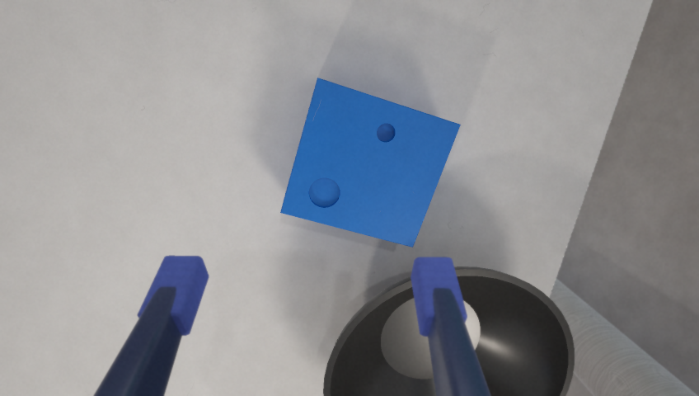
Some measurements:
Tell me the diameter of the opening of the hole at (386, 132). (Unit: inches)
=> 0.4 inches
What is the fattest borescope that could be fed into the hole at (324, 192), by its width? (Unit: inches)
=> 0.7 inches
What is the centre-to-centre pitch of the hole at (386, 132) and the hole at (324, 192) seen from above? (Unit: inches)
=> 2.0 inches
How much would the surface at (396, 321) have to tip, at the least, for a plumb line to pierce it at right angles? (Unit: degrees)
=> 0°
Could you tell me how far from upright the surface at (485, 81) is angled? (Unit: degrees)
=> 90°
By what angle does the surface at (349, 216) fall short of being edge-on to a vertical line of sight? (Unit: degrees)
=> 90°
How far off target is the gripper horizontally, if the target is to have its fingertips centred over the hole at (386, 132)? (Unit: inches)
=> 1.9 inches
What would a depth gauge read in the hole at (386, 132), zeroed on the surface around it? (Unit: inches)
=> 0.2 inches
